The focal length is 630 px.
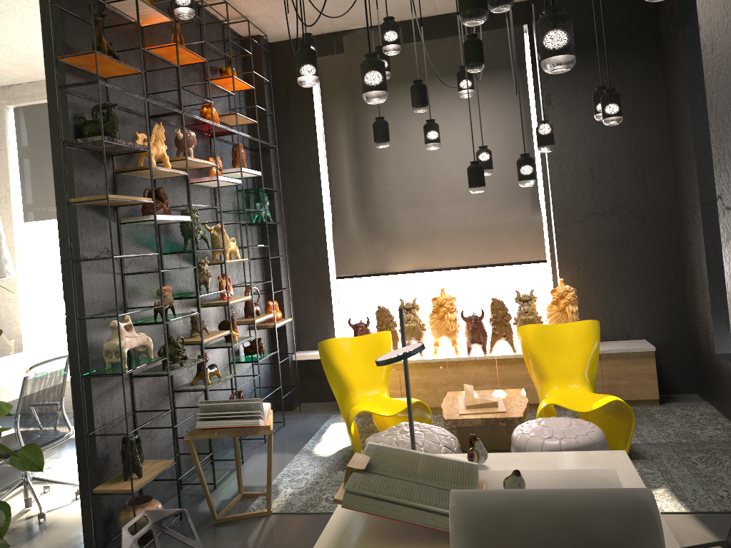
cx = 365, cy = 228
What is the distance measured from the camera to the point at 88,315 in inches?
148

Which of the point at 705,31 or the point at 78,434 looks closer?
the point at 705,31

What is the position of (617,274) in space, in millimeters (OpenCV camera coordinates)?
(2374, 435, 5956)

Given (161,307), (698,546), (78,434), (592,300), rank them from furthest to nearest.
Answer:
1. (592,300)
2. (161,307)
3. (78,434)
4. (698,546)

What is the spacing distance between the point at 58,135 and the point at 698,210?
483cm

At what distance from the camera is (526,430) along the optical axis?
4081 millimetres

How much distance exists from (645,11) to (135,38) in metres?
4.54

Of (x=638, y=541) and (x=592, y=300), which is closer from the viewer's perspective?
(x=638, y=541)

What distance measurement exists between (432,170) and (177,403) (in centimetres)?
339

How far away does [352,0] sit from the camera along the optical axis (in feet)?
19.4

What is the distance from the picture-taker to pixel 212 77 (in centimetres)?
579

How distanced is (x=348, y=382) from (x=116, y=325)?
2.12m

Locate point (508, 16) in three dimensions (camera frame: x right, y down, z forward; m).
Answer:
(1.45, -2.14, 6.37)

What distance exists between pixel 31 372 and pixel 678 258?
209 inches

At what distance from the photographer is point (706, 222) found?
17.0ft

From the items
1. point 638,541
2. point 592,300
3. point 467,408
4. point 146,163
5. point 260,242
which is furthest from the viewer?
point 260,242

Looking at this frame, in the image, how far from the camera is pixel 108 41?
424 centimetres

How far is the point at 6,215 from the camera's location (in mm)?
3296

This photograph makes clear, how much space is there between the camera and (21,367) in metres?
3.30

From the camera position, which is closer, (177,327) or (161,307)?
(161,307)

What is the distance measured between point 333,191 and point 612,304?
3.00 metres

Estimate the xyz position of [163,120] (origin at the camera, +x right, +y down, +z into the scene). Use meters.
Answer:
(-1.54, -0.82, 4.83)

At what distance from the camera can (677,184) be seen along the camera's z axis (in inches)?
228
